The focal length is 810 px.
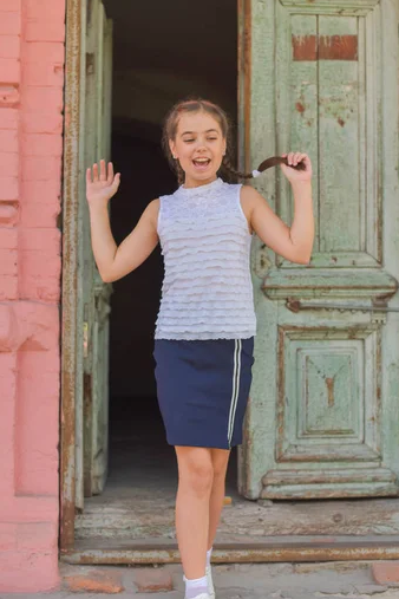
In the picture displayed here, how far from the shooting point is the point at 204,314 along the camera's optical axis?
9.19ft

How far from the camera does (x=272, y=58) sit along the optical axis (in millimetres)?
3744

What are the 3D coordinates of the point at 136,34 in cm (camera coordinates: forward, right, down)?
(698, -54, -227)

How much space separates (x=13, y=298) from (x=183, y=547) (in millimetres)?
1214

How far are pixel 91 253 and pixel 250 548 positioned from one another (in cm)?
149

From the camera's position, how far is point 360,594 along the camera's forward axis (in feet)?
10.6

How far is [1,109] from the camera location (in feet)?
10.9

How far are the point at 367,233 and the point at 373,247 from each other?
0.07 m

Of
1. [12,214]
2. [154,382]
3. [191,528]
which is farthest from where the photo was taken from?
[154,382]

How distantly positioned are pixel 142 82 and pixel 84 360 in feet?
16.2

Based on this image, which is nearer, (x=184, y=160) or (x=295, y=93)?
(x=184, y=160)

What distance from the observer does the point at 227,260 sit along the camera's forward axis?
9.27ft

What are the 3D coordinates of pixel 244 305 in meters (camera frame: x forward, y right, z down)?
(2.86, 0.16, 0.02)

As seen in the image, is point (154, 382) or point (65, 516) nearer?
point (65, 516)

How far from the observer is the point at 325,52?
3.80 m

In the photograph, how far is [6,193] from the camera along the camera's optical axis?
330 centimetres

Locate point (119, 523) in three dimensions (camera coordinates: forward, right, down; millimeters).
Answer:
(3545, -352, 989)

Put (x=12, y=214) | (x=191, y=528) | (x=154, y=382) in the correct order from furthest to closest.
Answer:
(x=154, y=382), (x=12, y=214), (x=191, y=528)

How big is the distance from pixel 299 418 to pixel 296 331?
404 mm

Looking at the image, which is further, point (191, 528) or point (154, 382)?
point (154, 382)

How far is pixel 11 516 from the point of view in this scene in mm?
3218

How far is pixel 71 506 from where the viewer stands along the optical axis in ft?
11.0

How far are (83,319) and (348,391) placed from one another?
1269 millimetres
